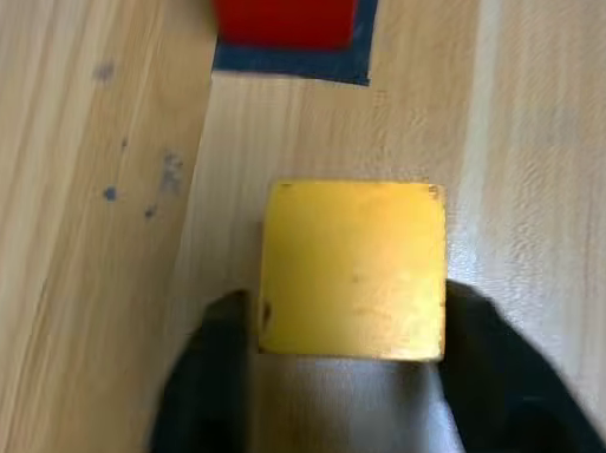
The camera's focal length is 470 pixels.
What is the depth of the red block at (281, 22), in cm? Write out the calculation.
Actual size ≈ 4.3 cm
Edges: (219, 22), (352, 22)
Size in the image = 352 − 219 = 133 px
Distance = focal length × actual size / size in the image = 470 × 4.3 / 133 = 15.2 cm
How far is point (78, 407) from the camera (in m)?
0.14
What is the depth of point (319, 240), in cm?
10.8
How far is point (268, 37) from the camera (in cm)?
15.4
